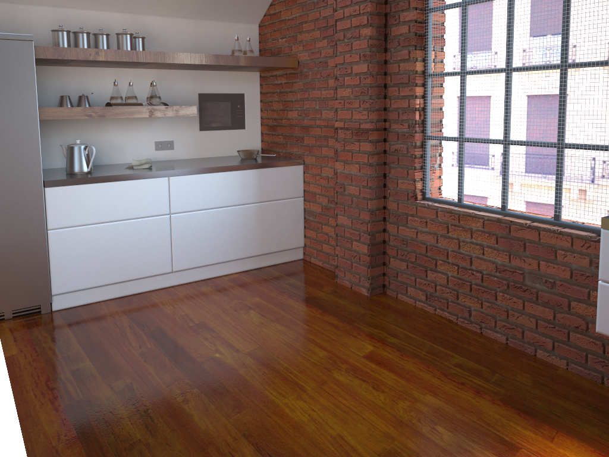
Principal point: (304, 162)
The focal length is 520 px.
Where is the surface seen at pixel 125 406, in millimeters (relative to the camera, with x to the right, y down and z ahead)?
(-799, 1084, 2332)

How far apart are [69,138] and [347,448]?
10.2 feet

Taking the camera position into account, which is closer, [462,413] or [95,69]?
[462,413]

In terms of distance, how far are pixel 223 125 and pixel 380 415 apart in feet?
10.1

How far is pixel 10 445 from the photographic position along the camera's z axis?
66 cm

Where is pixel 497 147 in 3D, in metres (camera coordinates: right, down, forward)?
(2.42, -0.19, 6.56)

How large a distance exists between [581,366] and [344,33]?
8.02 ft

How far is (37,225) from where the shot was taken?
330 cm

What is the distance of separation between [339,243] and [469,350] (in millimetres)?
1296

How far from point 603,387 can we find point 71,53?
11.6 ft

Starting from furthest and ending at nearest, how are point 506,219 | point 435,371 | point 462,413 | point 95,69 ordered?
point 95,69
point 506,219
point 435,371
point 462,413

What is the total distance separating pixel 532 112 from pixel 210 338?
484cm

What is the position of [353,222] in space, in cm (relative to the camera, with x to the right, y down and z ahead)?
(35, 42, 371)

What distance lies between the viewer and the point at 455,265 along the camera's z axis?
316 cm

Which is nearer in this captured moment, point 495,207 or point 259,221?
point 495,207

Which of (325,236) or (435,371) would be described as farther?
(325,236)

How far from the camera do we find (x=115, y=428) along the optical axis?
2.17m

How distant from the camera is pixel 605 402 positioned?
2317 millimetres

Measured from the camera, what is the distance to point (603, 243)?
2.08 meters

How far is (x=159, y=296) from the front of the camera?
12.1 feet

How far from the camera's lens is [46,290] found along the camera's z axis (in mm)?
3363

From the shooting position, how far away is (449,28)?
690cm

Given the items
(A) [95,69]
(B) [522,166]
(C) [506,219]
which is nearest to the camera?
(C) [506,219]
